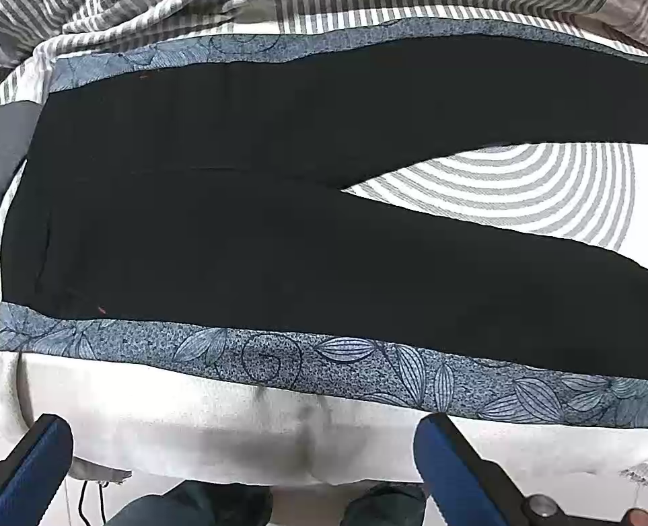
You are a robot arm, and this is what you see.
> Quick check: how far is the surface at x=272, y=213 from the surface at x=214, y=476?
25.2 centimetres
> Tell me the distance from the camera to the surface at x=214, y=476.
35.2 centimetres
> Give me the range from the camera to the surface at x=375, y=62.
36.2 centimetres
> The surface at x=522, y=52 closer than 60 centimetres to the lens?
yes
> Estimate the distance that separates the surface at x=375, y=62 and the surface at x=403, y=453.
35.7 centimetres
> Could you check which is nearer to the camera, the surface at x=229, y=38 or the surface at x=403, y=453?
the surface at x=403, y=453
> If you measured straight from the surface at x=457, y=78 to the surface at x=522, y=52 with a ruler, what would you get?
10.2 centimetres
> Determine whether the surface at x=272, y=213 is located at a distance greater than 61 centimetres from the camera.
no
